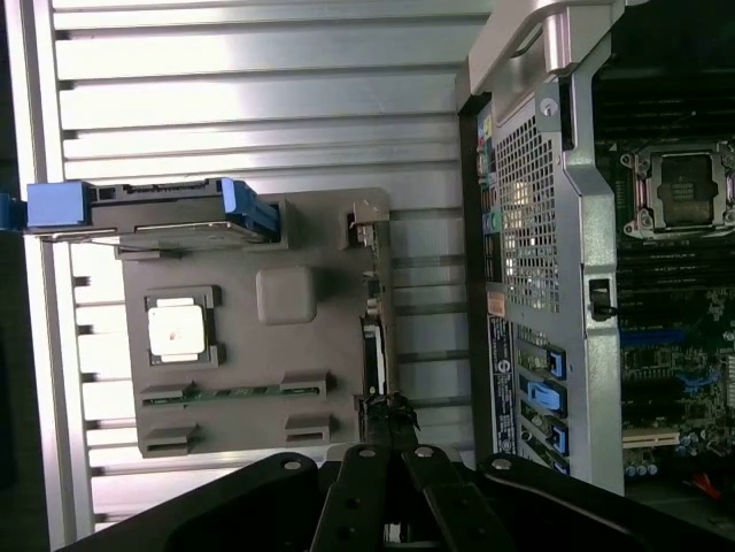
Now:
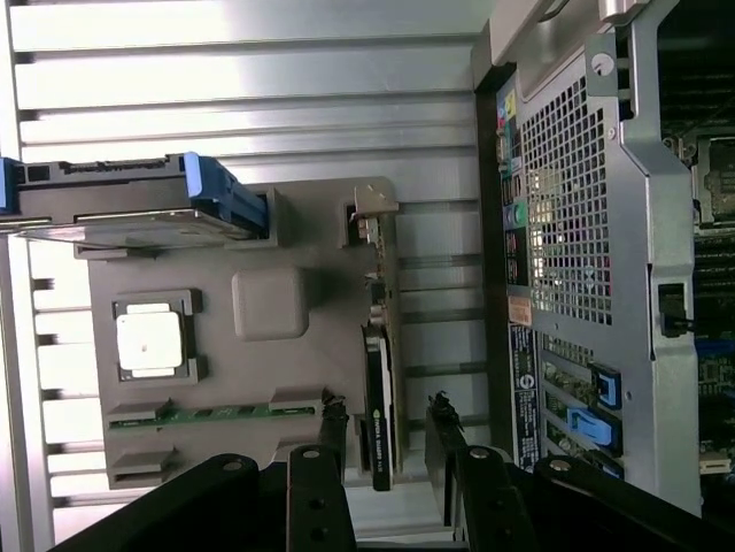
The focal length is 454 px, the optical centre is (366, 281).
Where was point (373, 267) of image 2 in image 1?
[370, 266]
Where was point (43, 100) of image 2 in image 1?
[82, 121]
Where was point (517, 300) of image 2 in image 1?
[494, 295]
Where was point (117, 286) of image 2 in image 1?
[148, 283]
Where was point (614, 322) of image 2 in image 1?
[561, 310]
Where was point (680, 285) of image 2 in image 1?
[606, 280]
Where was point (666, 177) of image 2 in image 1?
[595, 197]
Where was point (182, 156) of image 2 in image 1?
[219, 180]
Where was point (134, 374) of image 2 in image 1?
[163, 359]
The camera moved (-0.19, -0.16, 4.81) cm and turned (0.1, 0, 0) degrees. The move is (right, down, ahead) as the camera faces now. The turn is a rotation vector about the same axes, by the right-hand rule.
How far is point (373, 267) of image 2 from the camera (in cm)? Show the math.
Match in image 1: (370, 266)
Lens distortion: small
Without the rotation = (370, 266) rotated by (-0.1, 0, 0) degrees = (370, 267)
Disparity in x = 370 - 373 = -3 px, too small to triangulate
Depth ≈ 32.4 cm
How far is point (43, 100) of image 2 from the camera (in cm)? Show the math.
Match in image 1: (82, 121)
Lens distortion: small
Without the rotation = (82, 121) rotated by (-0.1, 0, 0) degrees = (82, 122)
Disparity in x = 82 - 43 = 39 px
Pixels from centre = 82 - 366 = -284 px
Depth = (focal length × move right - pixels from centre × move ahead) / disparity = (454 × (-0.19) - (-284) × 4.81) / 39 = (-86.26 - (-1366.04)) / 39 = 1279.78 / 39 = 32.8 cm
